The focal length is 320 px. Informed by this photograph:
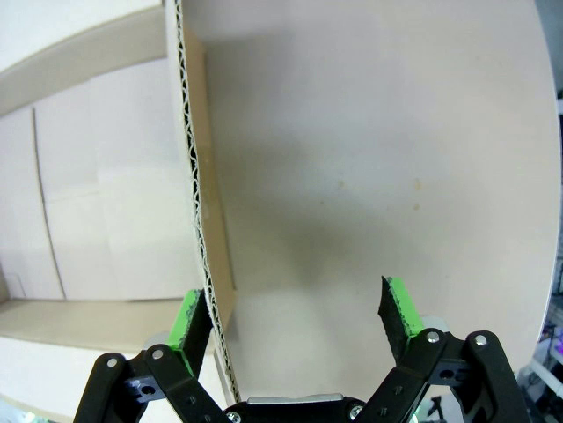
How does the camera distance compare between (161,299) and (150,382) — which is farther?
(161,299)

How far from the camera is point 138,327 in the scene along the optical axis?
0.260 metres

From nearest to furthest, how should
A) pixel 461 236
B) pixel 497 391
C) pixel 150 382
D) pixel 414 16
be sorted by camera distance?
pixel 497 391
pixel 150 382
pixel 414 16
pixel 461 236

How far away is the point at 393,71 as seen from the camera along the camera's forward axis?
0.911ft

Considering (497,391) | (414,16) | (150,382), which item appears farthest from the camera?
(414,16)

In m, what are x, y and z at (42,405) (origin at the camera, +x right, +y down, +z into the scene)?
(-0.270, 0.211, 0.243)

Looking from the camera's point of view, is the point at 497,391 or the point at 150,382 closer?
the point at 497,391

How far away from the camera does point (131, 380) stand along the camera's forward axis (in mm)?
88

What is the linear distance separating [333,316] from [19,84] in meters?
0.402

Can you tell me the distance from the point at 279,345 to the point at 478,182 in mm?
277

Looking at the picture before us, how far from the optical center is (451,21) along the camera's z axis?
264mm

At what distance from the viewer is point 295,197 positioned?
302mm

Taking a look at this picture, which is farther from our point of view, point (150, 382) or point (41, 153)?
point (41, 153)

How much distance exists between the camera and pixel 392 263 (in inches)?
12.34

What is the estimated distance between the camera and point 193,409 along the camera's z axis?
0.073m

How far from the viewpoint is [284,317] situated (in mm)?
325

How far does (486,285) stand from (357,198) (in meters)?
0.193

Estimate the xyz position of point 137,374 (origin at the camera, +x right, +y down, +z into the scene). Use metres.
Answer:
(-0.047, 0.051, 0.090)

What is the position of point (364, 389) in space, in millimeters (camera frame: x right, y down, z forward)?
(100, 209, 345)

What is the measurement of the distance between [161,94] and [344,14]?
0.194 m

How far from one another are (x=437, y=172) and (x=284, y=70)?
7.07 inches

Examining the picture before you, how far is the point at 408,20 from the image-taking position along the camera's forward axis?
0.266 meters

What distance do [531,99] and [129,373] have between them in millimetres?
433
